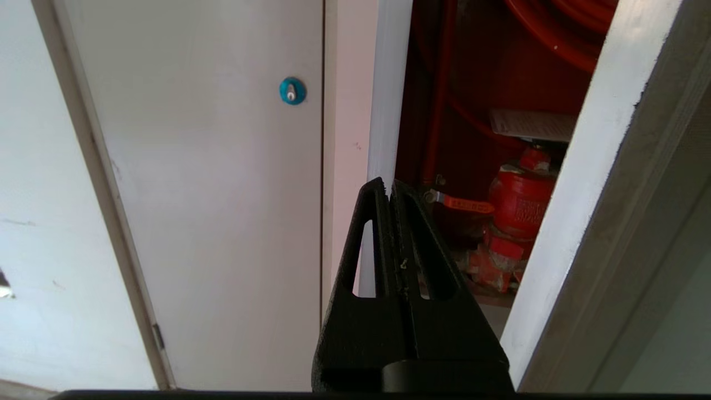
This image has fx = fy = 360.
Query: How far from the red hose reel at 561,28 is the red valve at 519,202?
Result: 9.2 in
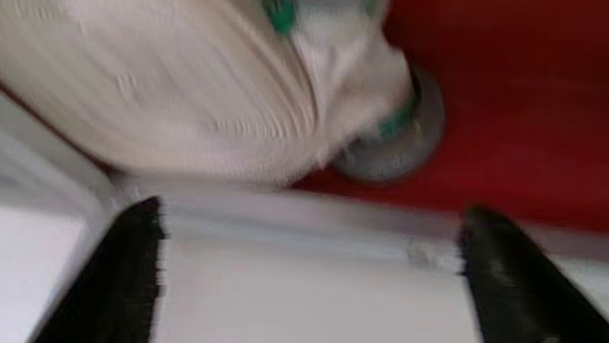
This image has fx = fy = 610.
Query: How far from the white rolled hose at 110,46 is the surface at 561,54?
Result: 13.2 in
